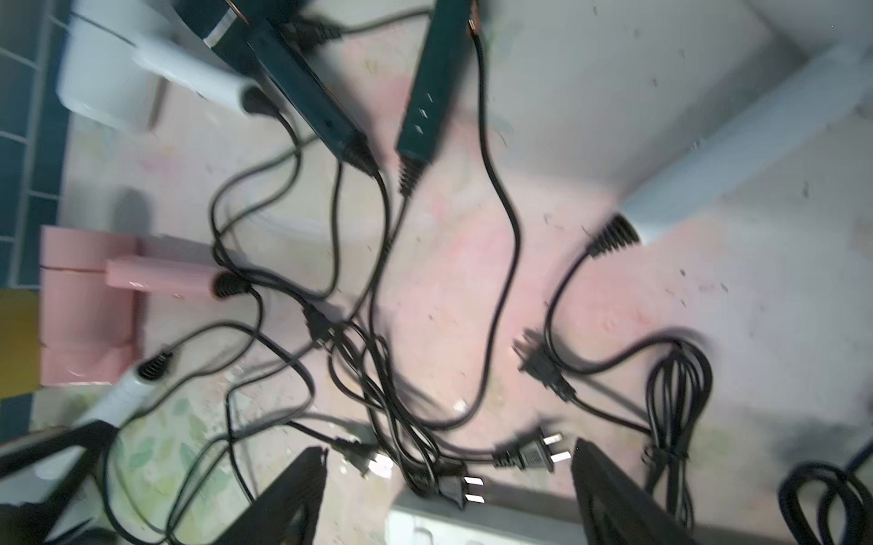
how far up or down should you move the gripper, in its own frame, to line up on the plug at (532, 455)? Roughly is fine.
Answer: It's 14 cm down in the gripper's frame.
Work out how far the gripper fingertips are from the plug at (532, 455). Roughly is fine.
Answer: Looks like 18 cm.
